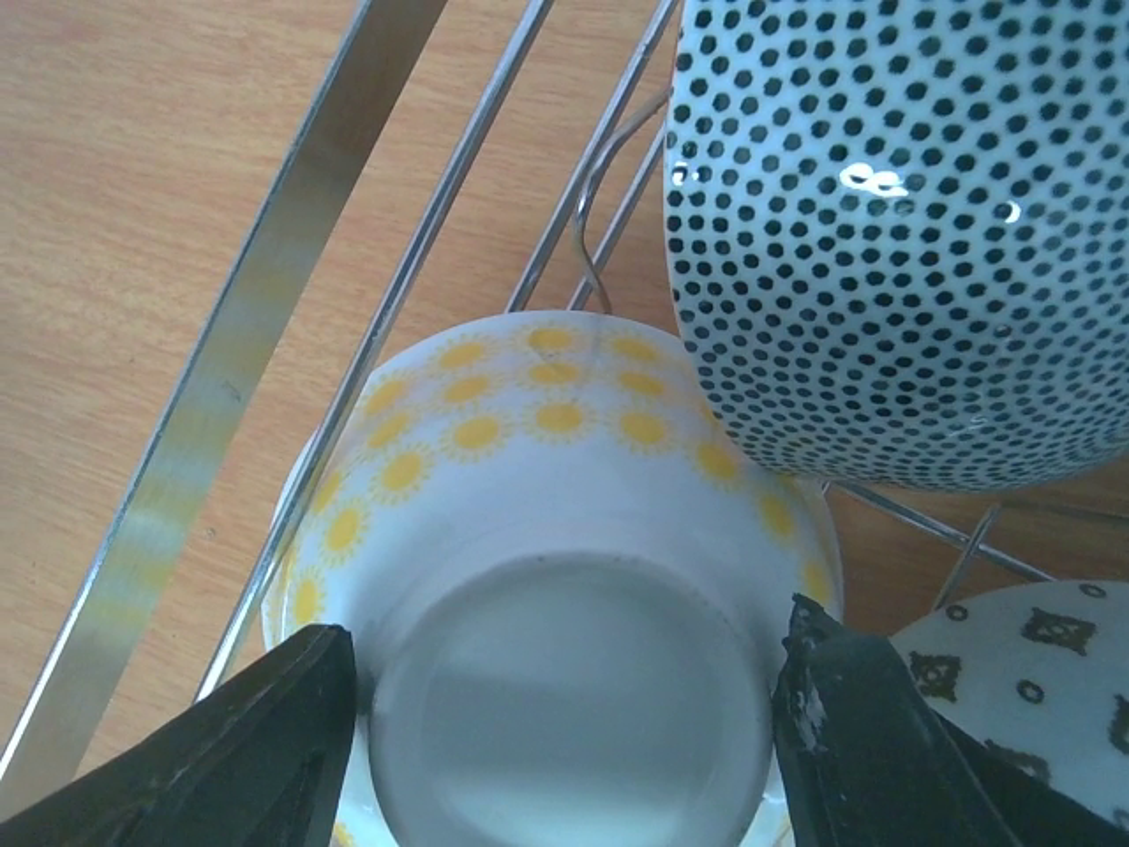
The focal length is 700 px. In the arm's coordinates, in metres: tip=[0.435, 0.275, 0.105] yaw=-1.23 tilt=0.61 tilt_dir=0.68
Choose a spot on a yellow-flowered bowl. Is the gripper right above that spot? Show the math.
Yellow-flowered bowl: pixel (558, 569)
Going straight down, the gripper lands at: (563, 664)
Gap right in the image ≈ 0.001 m
Gap up in the image ≈ 0.014 m
Image right, in the arm's axes = (cos(yaw), sin(yaw)) = (cos(-1.23), sin(-1.23)) = (0.334, -0.942)
Image up, in the arm's axes = (-sin(yaw), cos(yaw)) = (0.942, 0.334)
Move = gap right × image right + gap up × image up = 0.001 × (0.334, -0.942) + 0.014 × (0.942, 0.334) = (0.014, 0.004) m
New position = tip + move = (0.435, 0.275) + (0.014, 0.004) = (0.449, 0.279) m
Distance to move = √(0.014² + 0.004²) = 0.015 m
Lined up (within 0.02 m)? 0.015 < 0.02, so yes
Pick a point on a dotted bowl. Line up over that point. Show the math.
Dotted bowl: pixel (939, 115)
Going straight down, the gripper lands at: (563, 664)
Gap right in the image ≈ 0.045 m
Gap up in the image ≈ 0.061 m
Image right, in the arm's axes = (cos(yaw), sin(yaw)) = (cos(-1.23), sin(-1.23)) = (0.334, -0.942)
Image up, in the arm's axes = (-sin(yaw), cos(yaw)) = (0.942, 0.334)
Move = gap right × image right + gap up × image up = 0.045 × (0.334, -0.942) + 0.061 × (0.942, 0.334) = (0.072, -0.022) m
New position = tip + move = (0.435, 0.275) + (0.072, -0.022) = (0.507, 0.253) m
Distance to move = √(0.072² + (-0.022)²) = 0.075 m
Lined up to begin with (within 0.02 m)? 0.075 ≥ 0.02, so no
